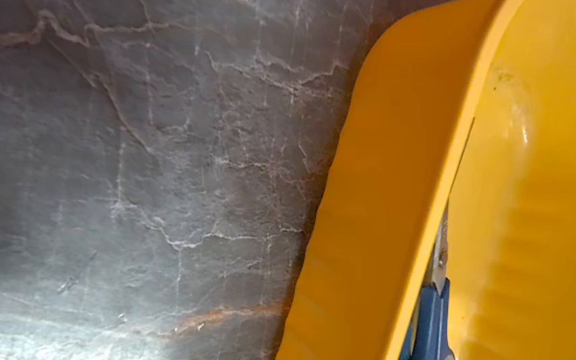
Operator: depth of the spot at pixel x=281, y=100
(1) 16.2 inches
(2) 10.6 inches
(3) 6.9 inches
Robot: (3)
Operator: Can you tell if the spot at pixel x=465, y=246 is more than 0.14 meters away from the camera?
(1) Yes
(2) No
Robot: (1)
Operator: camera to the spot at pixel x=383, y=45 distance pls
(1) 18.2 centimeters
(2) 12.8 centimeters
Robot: (1)
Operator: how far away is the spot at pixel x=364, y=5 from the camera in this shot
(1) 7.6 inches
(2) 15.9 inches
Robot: (1)
